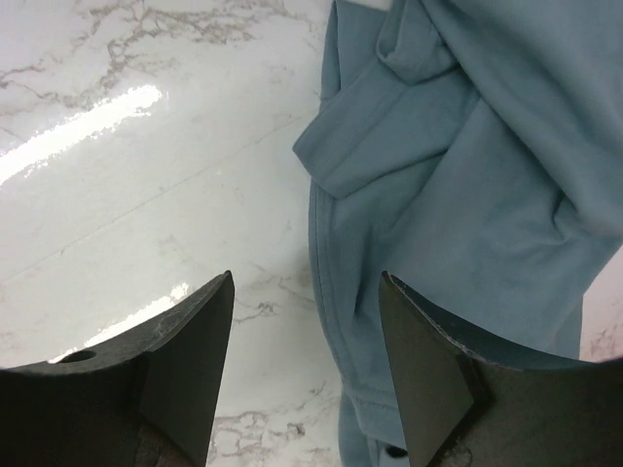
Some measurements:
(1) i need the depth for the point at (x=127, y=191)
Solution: roughly 19.6 cm
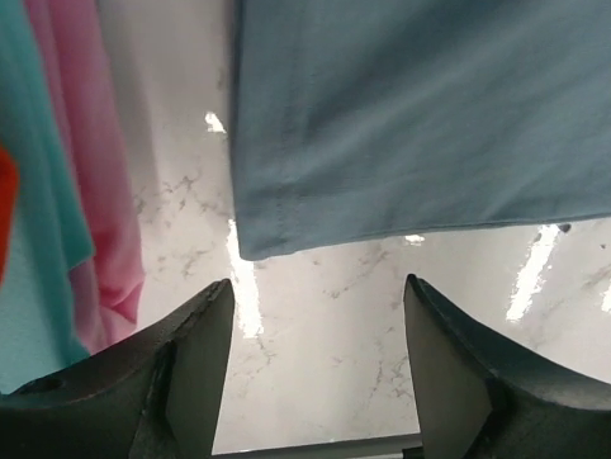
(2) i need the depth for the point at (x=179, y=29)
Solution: roughly 14.6 cm
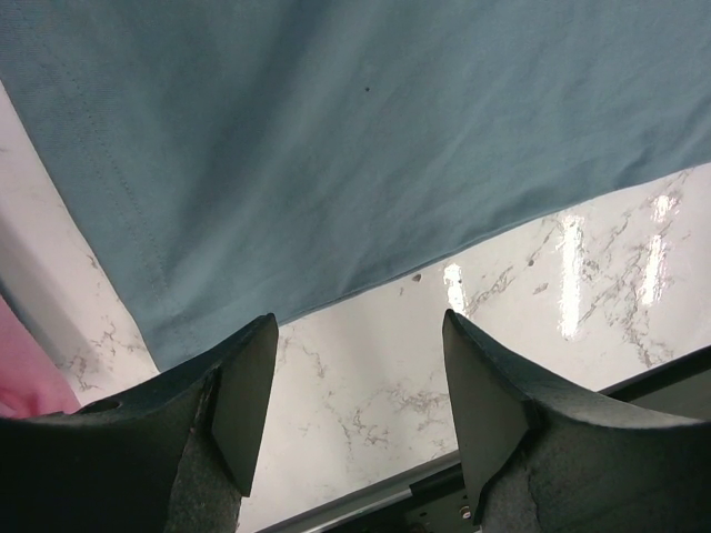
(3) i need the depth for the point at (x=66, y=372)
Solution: roughly 21.7 cm
